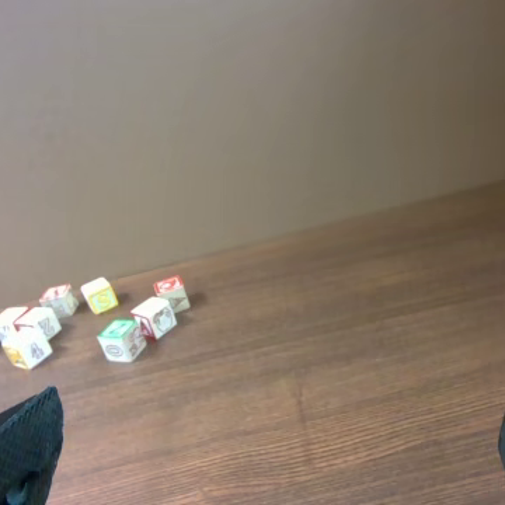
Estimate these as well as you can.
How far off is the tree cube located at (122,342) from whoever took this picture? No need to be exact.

around 429 millimeters

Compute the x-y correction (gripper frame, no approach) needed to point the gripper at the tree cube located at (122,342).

152 millimeters left, 186 millimeters down

